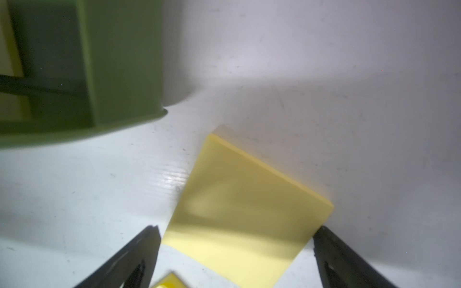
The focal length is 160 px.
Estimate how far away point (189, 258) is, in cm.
11.6
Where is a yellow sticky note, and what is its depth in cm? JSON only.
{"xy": [247, 218], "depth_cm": 9.6}
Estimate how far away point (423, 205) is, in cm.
8.1
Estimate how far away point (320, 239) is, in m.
0.083
